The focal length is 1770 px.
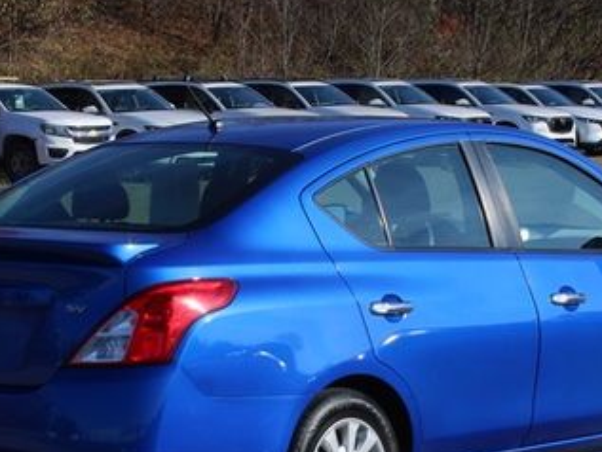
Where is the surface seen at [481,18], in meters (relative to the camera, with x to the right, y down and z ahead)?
(5.35, -6.16, 52.86)

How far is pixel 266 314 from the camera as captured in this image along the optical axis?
5.95 metres

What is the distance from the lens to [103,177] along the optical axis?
6.82 m

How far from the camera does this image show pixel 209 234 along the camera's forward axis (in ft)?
20.0

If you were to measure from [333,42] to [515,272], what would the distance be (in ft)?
141

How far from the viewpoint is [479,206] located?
700 centimetres

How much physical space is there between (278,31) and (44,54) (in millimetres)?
6665

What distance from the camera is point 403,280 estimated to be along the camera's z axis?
6.45 m

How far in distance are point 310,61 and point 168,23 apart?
902 cm

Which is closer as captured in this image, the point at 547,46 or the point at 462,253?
the point at 462,253

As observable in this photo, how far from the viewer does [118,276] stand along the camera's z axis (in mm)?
5793

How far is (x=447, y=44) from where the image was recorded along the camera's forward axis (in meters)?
52.0

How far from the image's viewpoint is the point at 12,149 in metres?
31.4

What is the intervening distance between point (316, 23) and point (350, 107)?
1412 cm

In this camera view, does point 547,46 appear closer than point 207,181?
No

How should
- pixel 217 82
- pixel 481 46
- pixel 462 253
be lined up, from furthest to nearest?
1. pixel 481 46
2. pixel 217 82
3. pixel 462 253

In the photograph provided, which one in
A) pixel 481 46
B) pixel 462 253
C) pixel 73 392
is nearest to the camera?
pixel 73 392

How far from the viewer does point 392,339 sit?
6308 millimetres

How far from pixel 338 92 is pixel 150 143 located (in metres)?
30.9

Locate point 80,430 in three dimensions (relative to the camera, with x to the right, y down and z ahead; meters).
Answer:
(-0.71, 0.66, 5.69)

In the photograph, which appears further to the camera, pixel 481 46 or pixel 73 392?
pixel 481 46

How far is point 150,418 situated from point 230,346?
0.37 meters

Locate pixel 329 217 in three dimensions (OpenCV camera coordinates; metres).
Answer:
(0.10, -0.03, 6.43)
